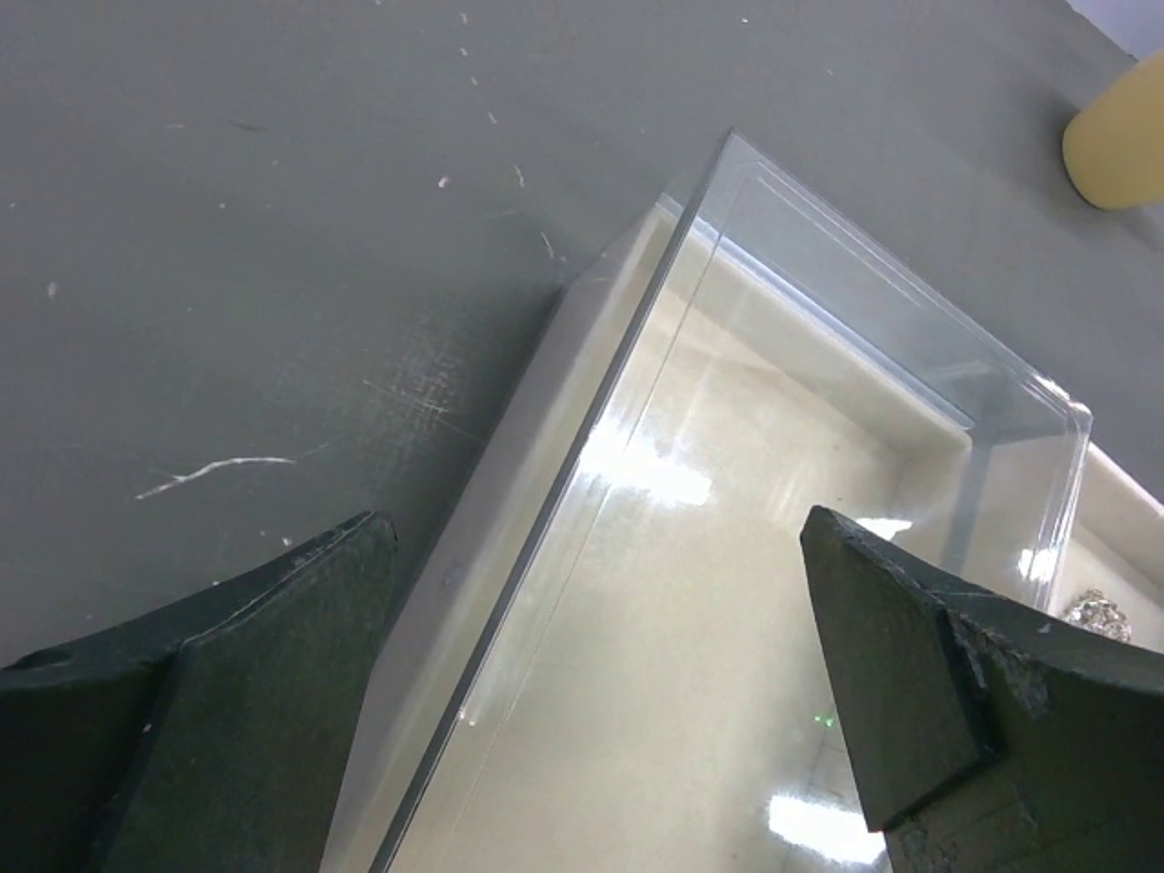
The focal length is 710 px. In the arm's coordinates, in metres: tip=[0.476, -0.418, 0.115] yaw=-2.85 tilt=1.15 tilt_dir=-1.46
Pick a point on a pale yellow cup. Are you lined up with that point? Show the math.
Pale yellow cup: at (1113, 144)
Where the gripper would land if lowered straight down: (493, 558)
Error right in the picture ≈ 0.328 m
Error up in the picture ≈ 0.228 m
Picture right, in the arm's axes = (cos(yaw), sin(yaw)) = (cos(-2.85), sin(-2.85)) = (-0.958, -0.287)
Picture up, in the arm's axes = (-sin(yaw), cos(yaw)) = (0.287, -0.958)
Move = error right · picture right + error up · picture up = 0.328 · (-0.958, -0.287) + 0.228 · (0.287, -0.958) = (-0.249, -0.313) m
Target = tip + move = (0.476, -0.418) + (-0.249, -0.313) = (0.227, -0.731) m
Distance to move = √((-0.249)² + (-0.313)²) = 0.400 m
Lined up (within 0.02 m)? 0.400 ≥ 0.02, so no
